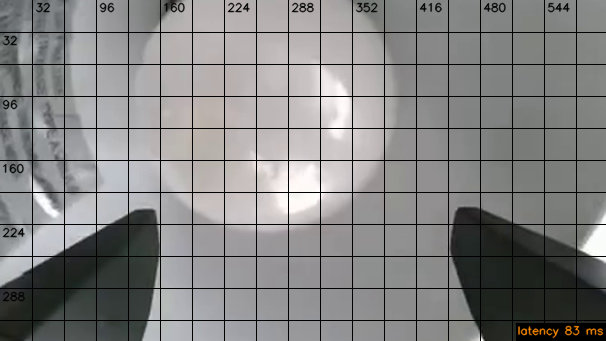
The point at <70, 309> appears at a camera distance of 6.7 cm.
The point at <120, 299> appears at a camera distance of 8.4 cm.
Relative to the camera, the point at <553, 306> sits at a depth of 8.0 cm.
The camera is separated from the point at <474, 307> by 10.1 cm.
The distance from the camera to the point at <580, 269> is 8.0 cm.
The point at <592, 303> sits 7.2 cm from the camera.
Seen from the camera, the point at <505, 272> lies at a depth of 9.1 cm.
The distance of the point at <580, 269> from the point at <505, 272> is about 1.3 cm.
